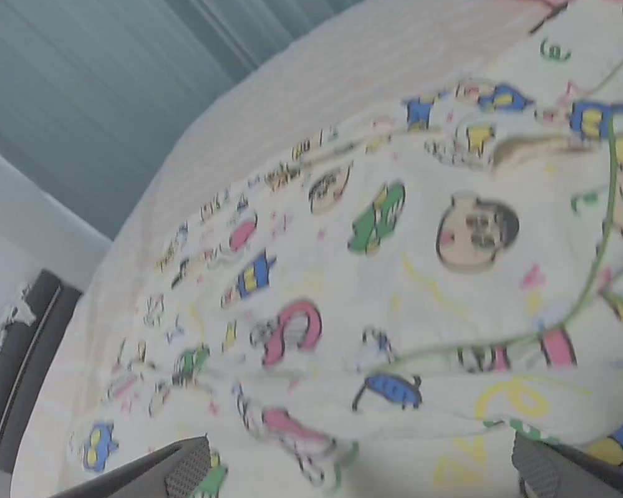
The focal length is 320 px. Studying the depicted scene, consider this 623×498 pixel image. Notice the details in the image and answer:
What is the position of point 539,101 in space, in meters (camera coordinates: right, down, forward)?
(0.139, -0.097, 0.165)

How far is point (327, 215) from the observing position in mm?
241

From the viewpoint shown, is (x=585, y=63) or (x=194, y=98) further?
(x=194, y=98)

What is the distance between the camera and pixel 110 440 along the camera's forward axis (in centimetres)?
19.1

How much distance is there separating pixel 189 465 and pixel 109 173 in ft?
7.028

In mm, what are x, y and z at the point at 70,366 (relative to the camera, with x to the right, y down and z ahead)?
(-441, 197, 491)

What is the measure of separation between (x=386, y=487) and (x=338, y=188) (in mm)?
207

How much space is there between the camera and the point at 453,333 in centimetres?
12.0

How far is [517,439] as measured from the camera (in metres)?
0.076

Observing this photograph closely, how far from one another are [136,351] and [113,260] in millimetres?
487

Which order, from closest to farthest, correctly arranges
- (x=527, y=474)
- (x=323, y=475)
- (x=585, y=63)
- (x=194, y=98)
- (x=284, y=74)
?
(x=527, y=474), (x=323, y=475), (x=585, y=63), (x=284, y=74), (x=194, y=98)

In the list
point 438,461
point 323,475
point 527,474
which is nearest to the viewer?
point 527,474

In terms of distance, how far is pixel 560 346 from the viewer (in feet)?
0.290

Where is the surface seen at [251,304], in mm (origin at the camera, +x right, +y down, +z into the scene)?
(-45, 40, 234)

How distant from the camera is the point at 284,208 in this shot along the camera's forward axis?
0.951 feet

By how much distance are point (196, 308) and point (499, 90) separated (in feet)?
0.966

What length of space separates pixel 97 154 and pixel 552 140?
2128 mm

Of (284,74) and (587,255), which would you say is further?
(284,74)

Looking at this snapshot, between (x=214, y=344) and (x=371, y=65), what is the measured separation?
398mm

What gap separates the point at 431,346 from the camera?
123 millimetres

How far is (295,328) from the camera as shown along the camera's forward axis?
186 mm

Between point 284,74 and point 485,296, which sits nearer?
point 485,296

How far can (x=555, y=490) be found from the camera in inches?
1.96
